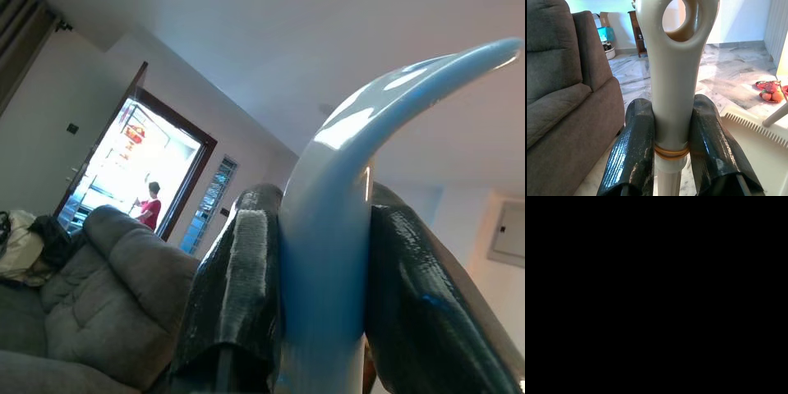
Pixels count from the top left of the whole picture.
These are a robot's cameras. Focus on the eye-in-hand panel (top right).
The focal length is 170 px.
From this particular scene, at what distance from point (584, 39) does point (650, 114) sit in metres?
0.89

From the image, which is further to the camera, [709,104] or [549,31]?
[549,31]

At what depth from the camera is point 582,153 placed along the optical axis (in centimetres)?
81.7

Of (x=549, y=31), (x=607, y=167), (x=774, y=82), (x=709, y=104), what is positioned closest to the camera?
(x=607, y=167)

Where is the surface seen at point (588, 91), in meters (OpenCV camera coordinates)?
(-0.362, -0.025, 0.848)

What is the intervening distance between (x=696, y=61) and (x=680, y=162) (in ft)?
0.21

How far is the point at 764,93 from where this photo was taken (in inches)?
51.01

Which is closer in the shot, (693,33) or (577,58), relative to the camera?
(693,33)

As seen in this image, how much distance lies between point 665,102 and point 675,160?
0.04m

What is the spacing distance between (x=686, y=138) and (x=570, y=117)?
2.632 feet

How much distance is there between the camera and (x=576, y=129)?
779 millimetres

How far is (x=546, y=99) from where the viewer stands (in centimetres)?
75.3

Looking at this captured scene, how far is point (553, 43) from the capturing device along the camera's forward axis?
2.498ft

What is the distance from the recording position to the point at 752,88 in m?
1.47

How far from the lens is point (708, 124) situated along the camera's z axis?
0.07 m

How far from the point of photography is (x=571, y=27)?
2.574 feet

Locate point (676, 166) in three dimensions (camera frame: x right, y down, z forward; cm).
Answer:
(1.0, 4.2, 10.0)
